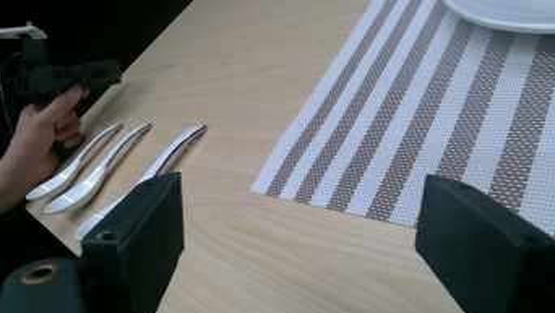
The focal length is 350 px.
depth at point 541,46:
176 mm
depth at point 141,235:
70 mm
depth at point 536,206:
129 mm
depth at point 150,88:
488 mm
